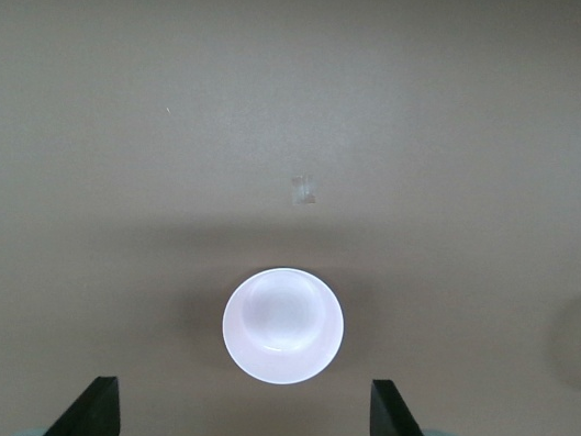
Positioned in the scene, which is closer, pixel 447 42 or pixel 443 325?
pixel 447 42

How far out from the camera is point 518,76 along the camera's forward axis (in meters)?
0.449

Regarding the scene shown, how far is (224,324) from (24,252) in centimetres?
23.0

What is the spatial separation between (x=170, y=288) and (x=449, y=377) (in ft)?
1.066

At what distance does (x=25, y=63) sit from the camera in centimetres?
42.3

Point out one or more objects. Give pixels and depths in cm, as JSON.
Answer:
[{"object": "pink bowl", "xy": [282, 325], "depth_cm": 46.3}]

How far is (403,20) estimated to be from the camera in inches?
17.25

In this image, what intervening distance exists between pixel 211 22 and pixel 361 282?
31.2 centimetres

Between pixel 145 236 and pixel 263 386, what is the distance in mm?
210

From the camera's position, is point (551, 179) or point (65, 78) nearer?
point (65, 78)

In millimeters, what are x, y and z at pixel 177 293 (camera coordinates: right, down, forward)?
(-123, 82, 454)

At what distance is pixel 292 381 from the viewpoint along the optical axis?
1.399ft

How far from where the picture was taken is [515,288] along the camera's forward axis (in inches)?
18.55

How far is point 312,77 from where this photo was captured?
439 mm

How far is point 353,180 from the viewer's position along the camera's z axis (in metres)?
0.452

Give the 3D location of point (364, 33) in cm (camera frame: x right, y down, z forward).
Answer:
(7.4, -18.7, 43.7)

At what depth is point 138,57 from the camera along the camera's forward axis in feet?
1.404
